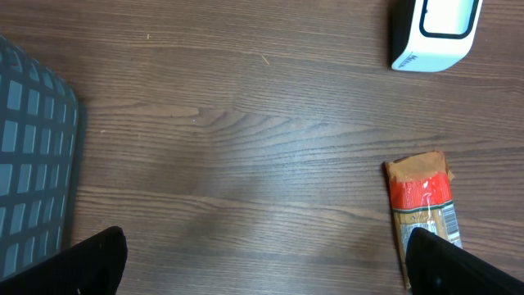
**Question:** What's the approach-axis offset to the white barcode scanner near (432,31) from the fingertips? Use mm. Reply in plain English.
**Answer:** Along the tool axis, the white barcode scanner near (432,31) sits beyond the tool tip by 309mm.

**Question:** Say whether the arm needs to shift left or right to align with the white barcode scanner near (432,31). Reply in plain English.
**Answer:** The white barcode scanner near (432,31) lies to the gripper's right.

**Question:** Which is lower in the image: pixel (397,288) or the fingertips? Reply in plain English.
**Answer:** In the image, pixel (397,288) appears lower than the fingertips.

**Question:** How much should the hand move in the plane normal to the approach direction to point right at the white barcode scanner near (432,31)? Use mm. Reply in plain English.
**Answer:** To line the gripper up with the white barcode scanner near (432,31) in its own frame, it should move 223mm to the right and 58mm up.

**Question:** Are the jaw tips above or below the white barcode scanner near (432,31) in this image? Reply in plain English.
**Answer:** The jaw tips appear below the white barcode scanner near (432,31) in the image.

